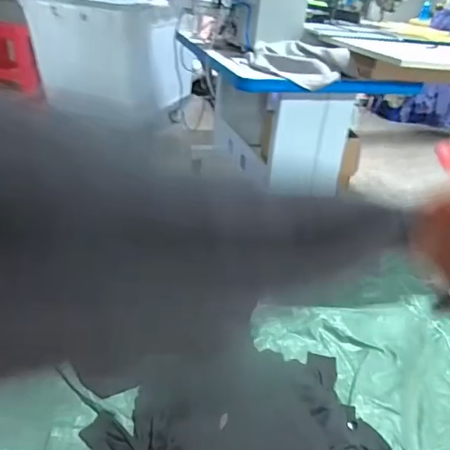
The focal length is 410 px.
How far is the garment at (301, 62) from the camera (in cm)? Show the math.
Edge pixels: (246, 55), (356, 73)
Physical size ≈ 34.2 cm
Apparent size = √((356 - 246)² + (73 - 55)²) = 111 px
Depth = focal length × physical size / apparent size = 410 × 34.2 / 111 = 126.3 cm
